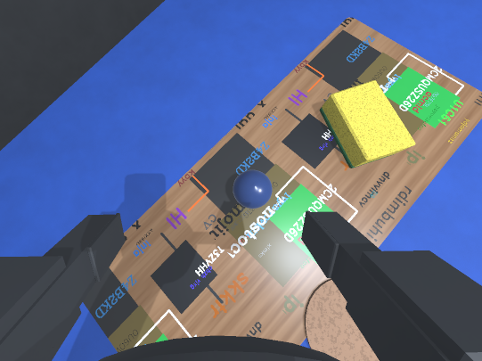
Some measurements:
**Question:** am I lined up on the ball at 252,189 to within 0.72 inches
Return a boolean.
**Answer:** False

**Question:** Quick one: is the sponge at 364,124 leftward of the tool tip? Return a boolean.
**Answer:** False

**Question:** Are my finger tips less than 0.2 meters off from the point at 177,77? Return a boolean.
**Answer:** False

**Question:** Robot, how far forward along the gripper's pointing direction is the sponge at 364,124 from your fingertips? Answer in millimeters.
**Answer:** 130

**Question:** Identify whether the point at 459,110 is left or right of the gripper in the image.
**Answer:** right

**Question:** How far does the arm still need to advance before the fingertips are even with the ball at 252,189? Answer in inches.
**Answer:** 3.6

